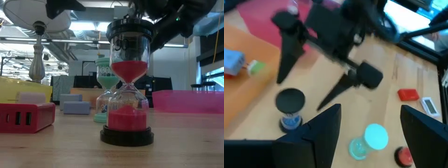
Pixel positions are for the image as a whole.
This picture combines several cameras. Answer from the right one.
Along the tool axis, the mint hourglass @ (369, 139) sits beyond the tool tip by 11.1 centimetres.
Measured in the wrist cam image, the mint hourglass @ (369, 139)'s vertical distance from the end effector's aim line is 11.7 centimetres down.
